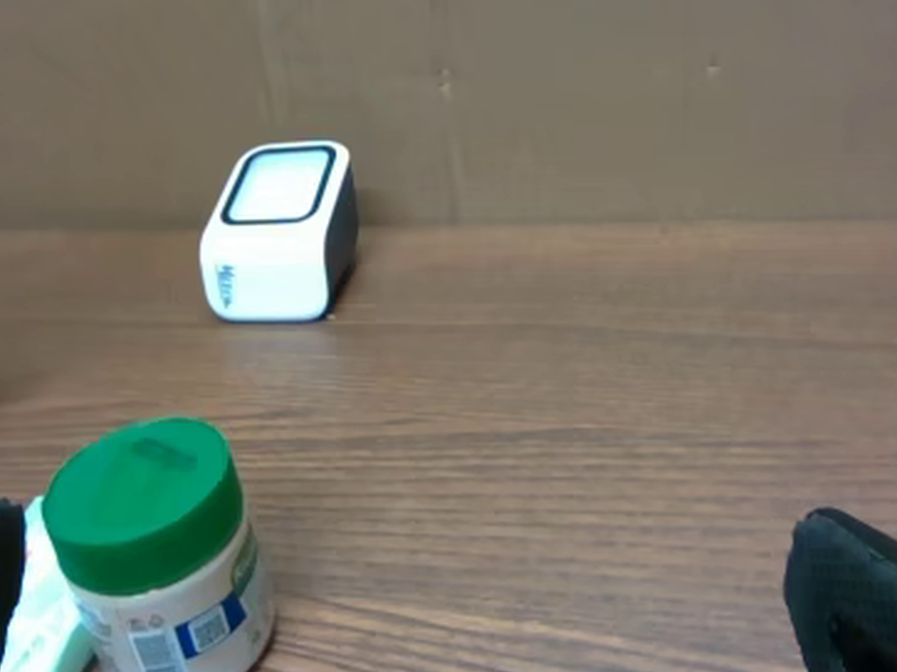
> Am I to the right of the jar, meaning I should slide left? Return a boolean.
True
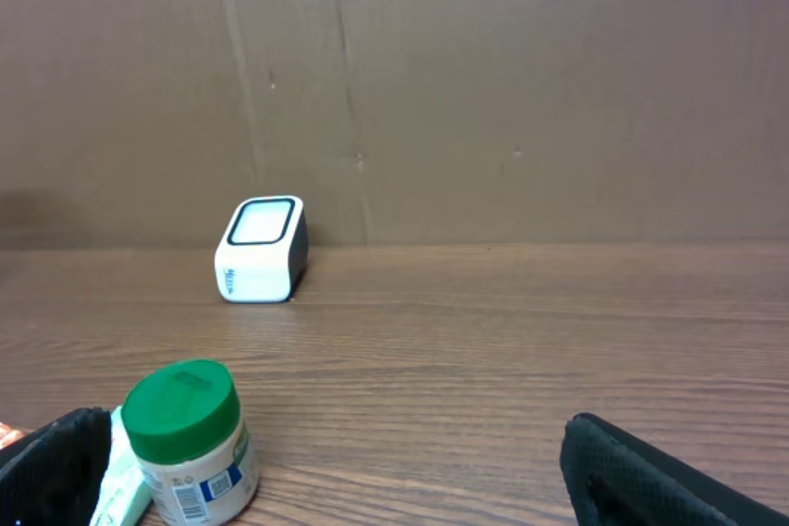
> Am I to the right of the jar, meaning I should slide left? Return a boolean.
True
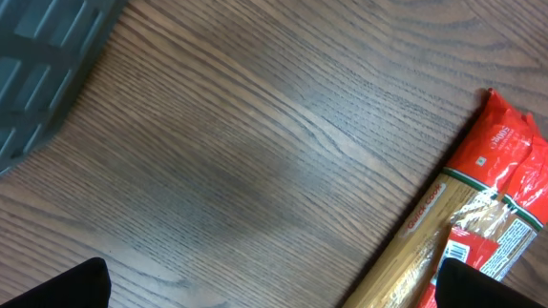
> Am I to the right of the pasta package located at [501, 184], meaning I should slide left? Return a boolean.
False
